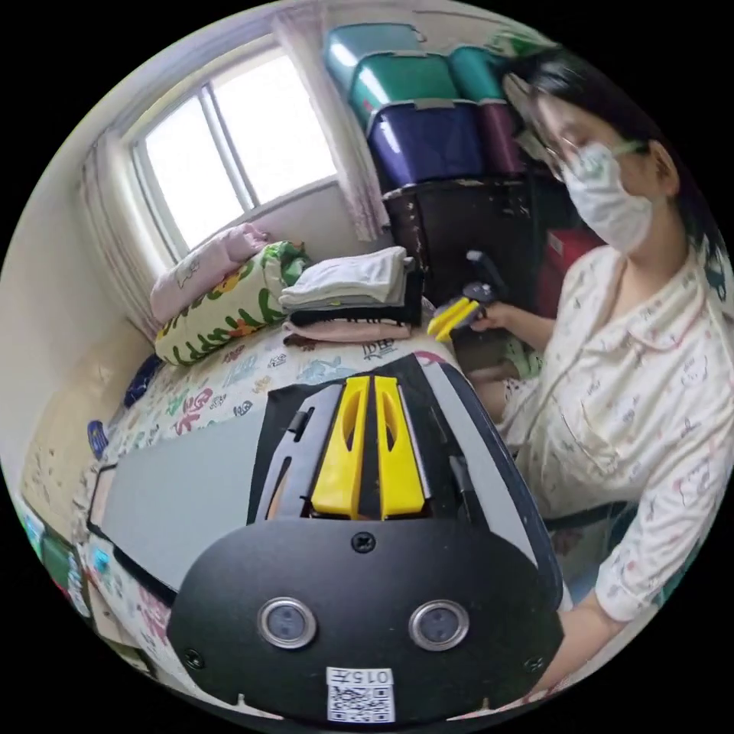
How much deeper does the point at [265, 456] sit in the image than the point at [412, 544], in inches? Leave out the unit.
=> 17.7
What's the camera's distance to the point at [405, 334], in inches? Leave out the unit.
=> 28.1
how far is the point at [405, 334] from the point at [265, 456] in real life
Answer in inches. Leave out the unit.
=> 22.3
